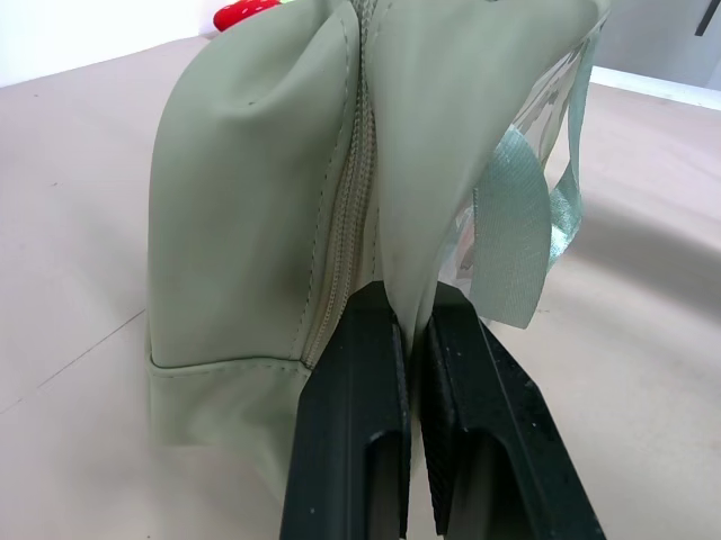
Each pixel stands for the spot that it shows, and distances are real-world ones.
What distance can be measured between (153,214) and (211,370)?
0.046m

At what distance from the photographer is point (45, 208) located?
12.41 inches

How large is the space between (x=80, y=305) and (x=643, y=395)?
302mm

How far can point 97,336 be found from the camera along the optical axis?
227 mm

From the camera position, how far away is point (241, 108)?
0.093 m

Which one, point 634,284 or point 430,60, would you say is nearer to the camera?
point 430,60

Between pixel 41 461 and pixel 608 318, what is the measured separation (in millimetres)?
292

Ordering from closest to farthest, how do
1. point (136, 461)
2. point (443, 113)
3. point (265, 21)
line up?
point (443, 113) → point (265, 21) → point (136, 461)

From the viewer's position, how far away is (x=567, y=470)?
5.6 cm

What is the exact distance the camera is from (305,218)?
0.340ft

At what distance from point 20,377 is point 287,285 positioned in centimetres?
17.9

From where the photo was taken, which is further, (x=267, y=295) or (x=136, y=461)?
(x=136, y=461)

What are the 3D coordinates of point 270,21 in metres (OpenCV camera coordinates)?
(-0.022, -0.057, 0.102)

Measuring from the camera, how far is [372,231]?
0.101 meters

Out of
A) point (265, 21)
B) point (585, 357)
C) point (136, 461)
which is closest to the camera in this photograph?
point (265, 21)

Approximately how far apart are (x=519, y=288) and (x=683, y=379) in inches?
6.21

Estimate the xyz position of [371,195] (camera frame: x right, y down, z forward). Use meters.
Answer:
(0.002, -0.016, 0.098)

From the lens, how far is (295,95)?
8.9 centimetres

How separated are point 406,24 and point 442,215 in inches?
1.56

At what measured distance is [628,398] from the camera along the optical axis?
0.711 ft

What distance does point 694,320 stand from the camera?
0.263m

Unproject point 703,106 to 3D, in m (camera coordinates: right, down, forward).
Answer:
(0.463, -0.222, 0.599)
